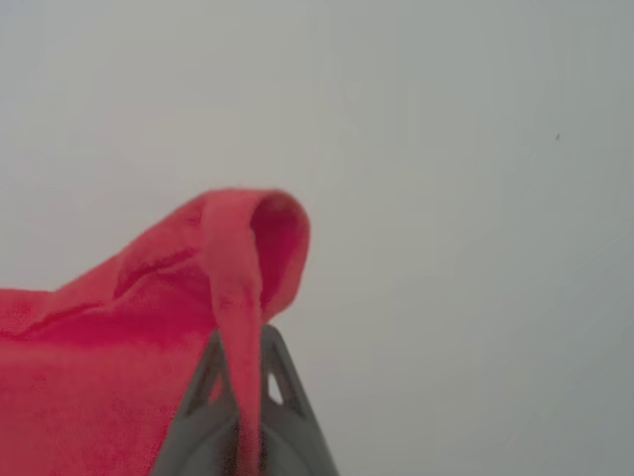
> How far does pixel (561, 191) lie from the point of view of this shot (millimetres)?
400
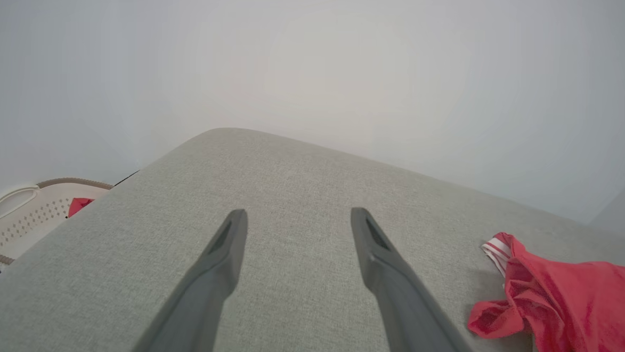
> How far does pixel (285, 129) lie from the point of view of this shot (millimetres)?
720
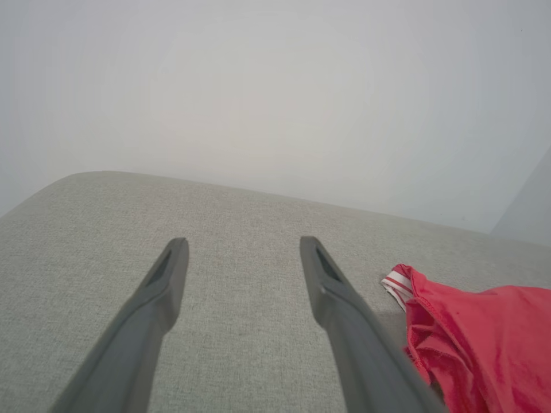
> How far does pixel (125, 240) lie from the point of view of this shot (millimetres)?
303
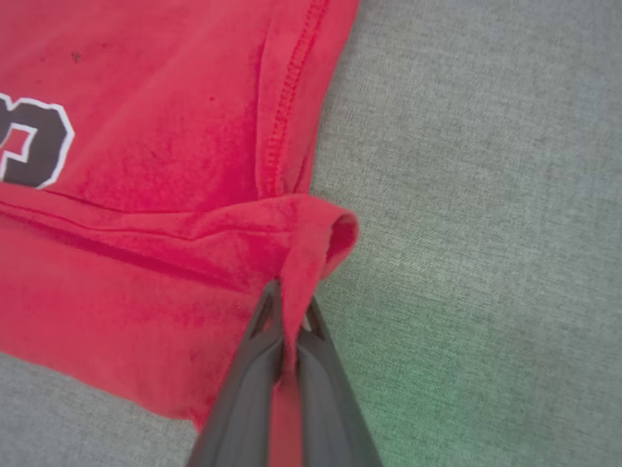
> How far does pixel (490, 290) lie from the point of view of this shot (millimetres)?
120
